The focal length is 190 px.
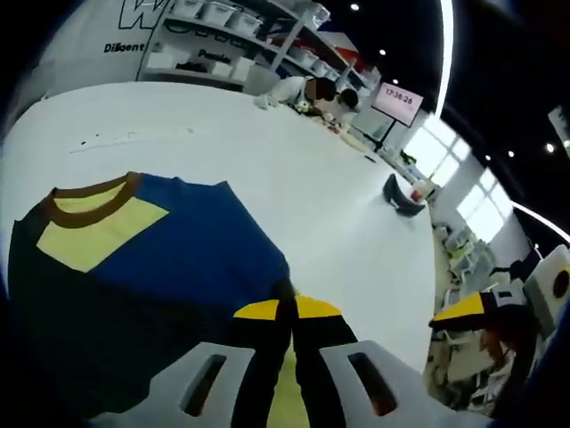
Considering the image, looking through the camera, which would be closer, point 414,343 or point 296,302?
point 296,302

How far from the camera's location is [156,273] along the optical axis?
121 millimetres

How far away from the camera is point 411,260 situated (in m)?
0.355

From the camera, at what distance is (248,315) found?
8.0cm

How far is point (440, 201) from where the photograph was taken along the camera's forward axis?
4029mm

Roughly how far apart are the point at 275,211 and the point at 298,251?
0.065 meters

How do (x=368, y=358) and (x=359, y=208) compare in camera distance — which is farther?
(x=359, y=208)

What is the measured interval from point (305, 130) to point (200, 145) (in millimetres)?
572

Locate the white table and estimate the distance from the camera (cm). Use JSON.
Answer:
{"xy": [293, 169], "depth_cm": 38.6}

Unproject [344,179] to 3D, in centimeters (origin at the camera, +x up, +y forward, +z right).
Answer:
(9.4, 49.8, 15.1)

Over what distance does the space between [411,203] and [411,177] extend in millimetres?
2582

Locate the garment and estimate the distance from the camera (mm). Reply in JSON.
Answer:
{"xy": [170, 255], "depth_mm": 139}

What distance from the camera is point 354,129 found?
5.620 feet

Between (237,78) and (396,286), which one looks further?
(237,78)

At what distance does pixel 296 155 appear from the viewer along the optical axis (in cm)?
45.6

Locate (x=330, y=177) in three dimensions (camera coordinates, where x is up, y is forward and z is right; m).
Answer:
(0.089, 0.456, 0.103)

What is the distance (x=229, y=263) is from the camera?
163mm

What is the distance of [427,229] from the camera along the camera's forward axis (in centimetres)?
64.2

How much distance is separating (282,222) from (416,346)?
280mm
